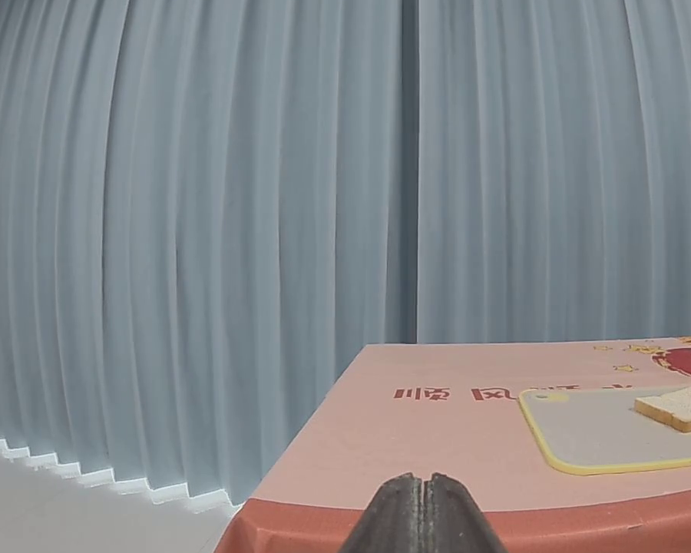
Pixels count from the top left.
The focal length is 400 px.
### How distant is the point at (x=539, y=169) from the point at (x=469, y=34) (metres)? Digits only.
0.543

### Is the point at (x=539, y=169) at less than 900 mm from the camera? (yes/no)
no

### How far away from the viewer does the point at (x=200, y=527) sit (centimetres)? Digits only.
130.0

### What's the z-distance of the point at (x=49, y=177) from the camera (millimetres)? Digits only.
1576

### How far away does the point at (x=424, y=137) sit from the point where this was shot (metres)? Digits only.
1.224

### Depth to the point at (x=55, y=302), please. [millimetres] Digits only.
1570

